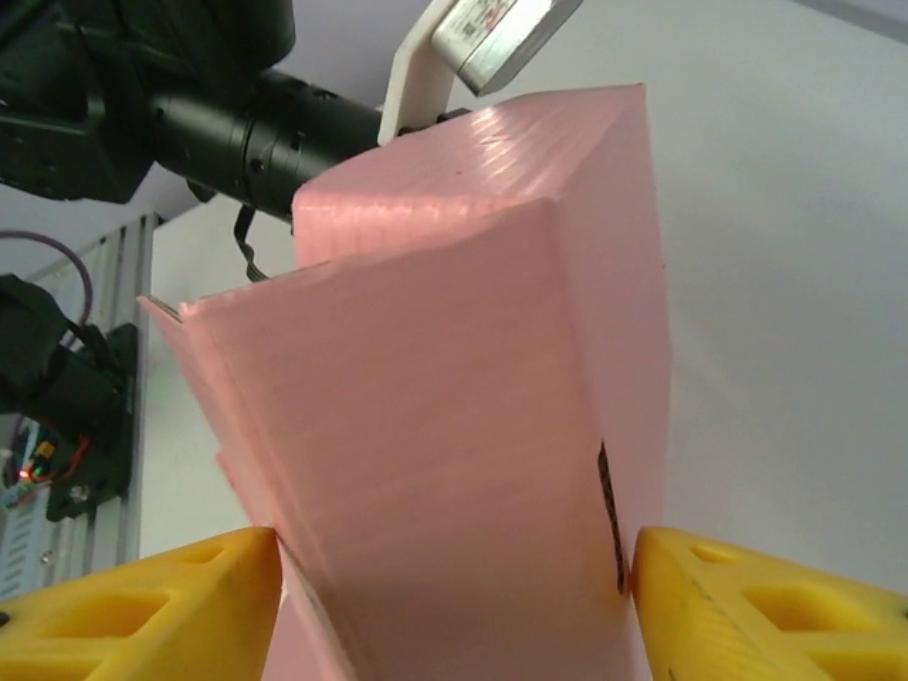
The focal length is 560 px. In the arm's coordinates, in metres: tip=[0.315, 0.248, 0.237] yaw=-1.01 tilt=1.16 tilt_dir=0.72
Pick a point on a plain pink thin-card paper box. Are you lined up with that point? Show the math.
Plain pink thin-card paper box: pixel (440, 397)
Spot straight below the gripper: (462, 550)
Offset right in the picture ≈ 0.007 m, after correcting for the viewing angle (in raw pixels, the point is left of the landing spot)
Offset up in the picture ≈ 0.012 m
Picture right, in the arm's axes = (cos(yaw), sin(yaw)) = (cos(-1.01), sin(-1.01)) = (0.532, -0.847)
Picture up, in the arm's axes = (-sin(yaw), cos(yaw)) = (0.847, 0.532)
Move = offset right × picture right + offset up × picture up = 0.007 × (0.532, -0.847) + 0.012 × (0.847, 0.532) = (0.014, 0.000) m
Goal = tip + move = (0.315, 0.248) + (0.014, 0.000) = (0.329, 0.248) m
Length of the move = √(0.014² + 0.000²) = 0.014 m
Lined up (within 0.02 m)? 0.014 < 0.02, so yes
